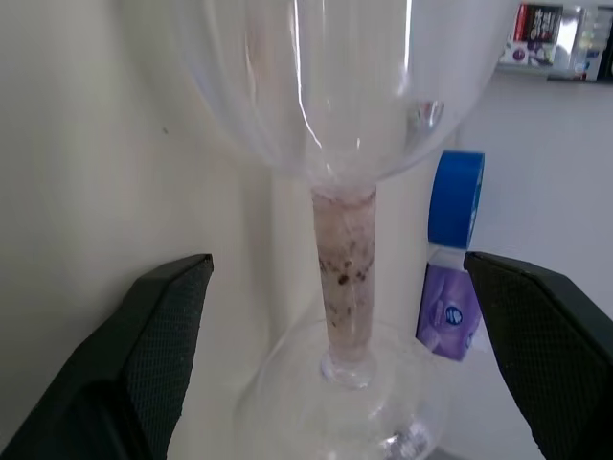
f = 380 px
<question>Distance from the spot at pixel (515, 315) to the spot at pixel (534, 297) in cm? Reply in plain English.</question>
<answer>Just about 0.8 cm.</answer>
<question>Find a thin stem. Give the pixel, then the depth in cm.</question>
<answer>(345, 259), 9.7 cm</answer>
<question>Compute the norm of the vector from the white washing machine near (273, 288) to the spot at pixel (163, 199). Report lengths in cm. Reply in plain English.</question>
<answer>I don't see the white washing machine anywhere in the frame.</answer>
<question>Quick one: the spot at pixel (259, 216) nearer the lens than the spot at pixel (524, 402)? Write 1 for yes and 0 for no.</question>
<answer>0</answer>
